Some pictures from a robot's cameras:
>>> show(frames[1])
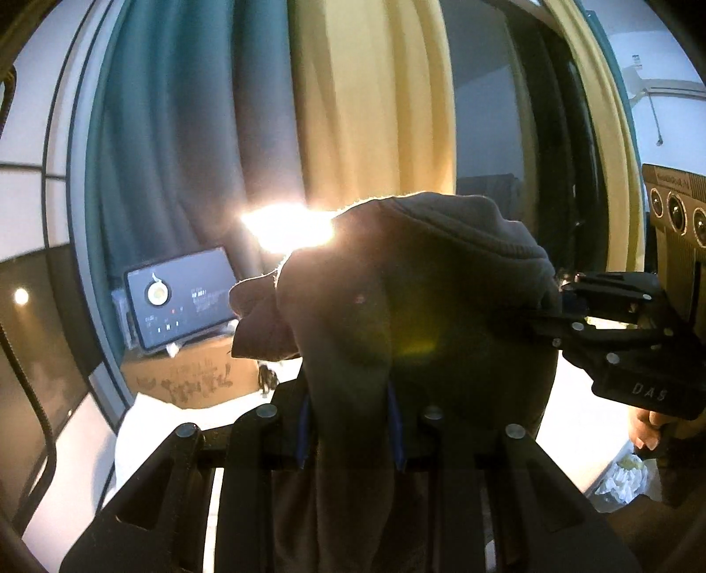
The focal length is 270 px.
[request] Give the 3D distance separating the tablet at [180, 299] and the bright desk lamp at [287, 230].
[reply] 24.4 centimeters
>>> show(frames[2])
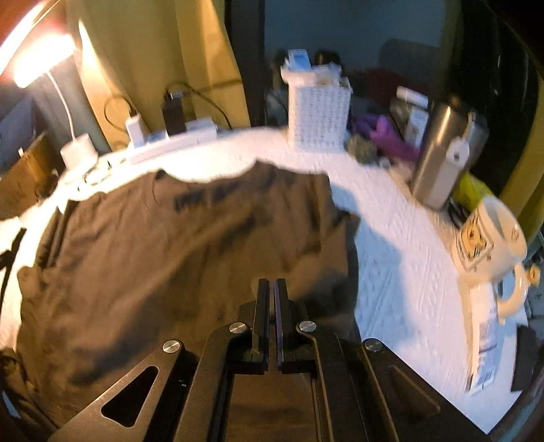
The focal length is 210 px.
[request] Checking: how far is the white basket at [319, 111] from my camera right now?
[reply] 27.9 centimeters
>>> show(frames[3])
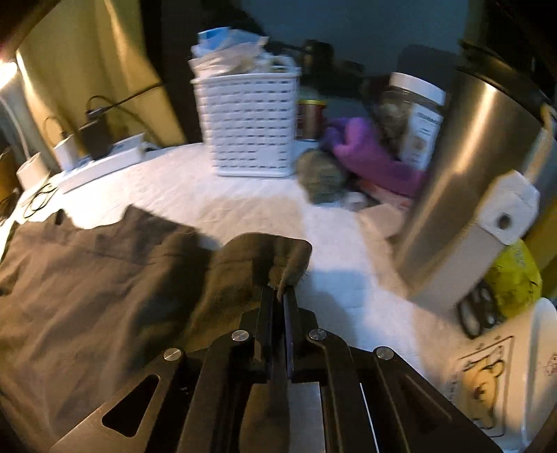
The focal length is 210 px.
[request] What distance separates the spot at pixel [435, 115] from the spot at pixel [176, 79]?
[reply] 31.4 centimeters
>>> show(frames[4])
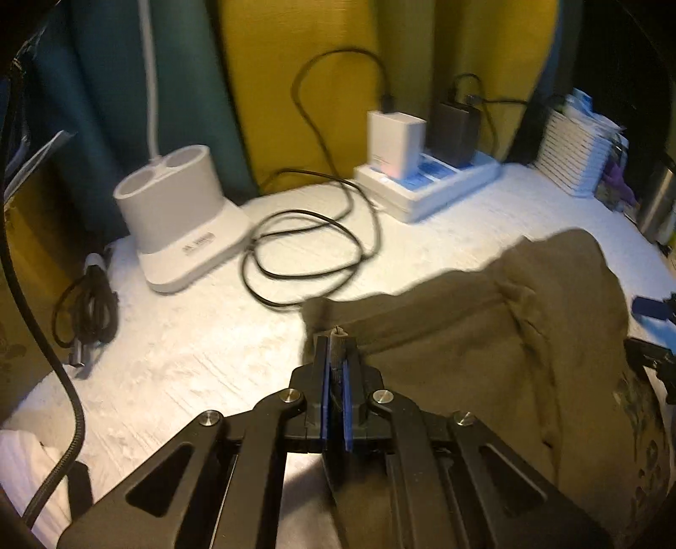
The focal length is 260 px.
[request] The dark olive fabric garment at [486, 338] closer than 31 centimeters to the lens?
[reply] Yes
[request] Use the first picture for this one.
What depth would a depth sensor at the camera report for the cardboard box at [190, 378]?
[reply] 41.0 centimeters
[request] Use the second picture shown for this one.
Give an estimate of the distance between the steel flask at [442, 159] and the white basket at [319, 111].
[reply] 19.3 centimeters
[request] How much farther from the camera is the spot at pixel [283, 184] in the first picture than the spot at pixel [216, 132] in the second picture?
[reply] 12.2 centimeters
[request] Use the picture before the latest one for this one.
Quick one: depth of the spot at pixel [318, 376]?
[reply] 6.2 centimeters
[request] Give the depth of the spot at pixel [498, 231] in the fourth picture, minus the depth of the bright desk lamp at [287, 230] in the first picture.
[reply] -25.5 centimeters
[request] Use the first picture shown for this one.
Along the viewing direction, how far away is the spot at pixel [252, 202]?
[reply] 48.8 centimeters
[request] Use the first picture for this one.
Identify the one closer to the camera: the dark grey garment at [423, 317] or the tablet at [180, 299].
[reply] The dark grey garment
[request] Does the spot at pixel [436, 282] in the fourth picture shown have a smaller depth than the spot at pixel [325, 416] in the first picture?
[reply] No
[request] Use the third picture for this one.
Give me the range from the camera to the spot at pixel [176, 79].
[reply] 20.2 centimeters
